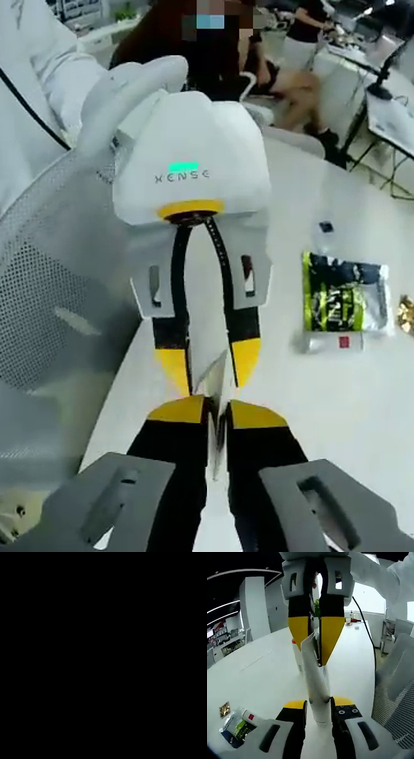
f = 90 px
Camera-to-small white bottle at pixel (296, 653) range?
0.28 m.

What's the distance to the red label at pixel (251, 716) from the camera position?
0.15 m.

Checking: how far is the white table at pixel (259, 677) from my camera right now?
0.33 m.

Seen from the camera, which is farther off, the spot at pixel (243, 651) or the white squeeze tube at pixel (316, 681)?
The spot at pixel (243, 651).

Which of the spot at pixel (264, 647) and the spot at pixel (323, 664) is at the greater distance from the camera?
The spot at pixel (264, 647).

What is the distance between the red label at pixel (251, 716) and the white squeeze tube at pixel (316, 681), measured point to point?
0.21 m.

